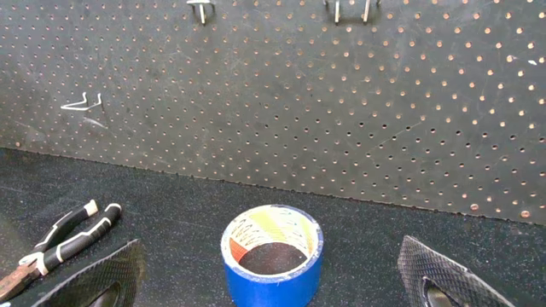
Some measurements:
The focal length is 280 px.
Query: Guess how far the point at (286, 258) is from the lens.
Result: 0.286 meters
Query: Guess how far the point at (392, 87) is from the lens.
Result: 0.298 meters
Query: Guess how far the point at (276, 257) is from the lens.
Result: 0.287 meters
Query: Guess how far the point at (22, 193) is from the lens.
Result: 0.395 meters
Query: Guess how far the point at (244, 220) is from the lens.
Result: 0.268 meters
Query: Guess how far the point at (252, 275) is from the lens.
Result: 0.212 meters
